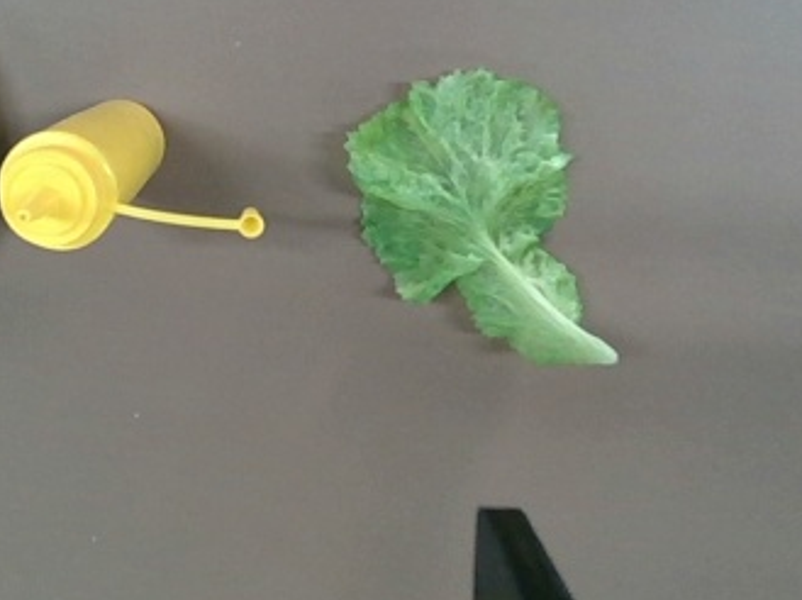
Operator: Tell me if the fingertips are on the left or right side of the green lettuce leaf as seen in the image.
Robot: left
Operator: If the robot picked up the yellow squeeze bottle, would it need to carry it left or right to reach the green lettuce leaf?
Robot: right
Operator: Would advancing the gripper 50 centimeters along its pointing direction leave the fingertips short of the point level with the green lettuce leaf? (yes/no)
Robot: no
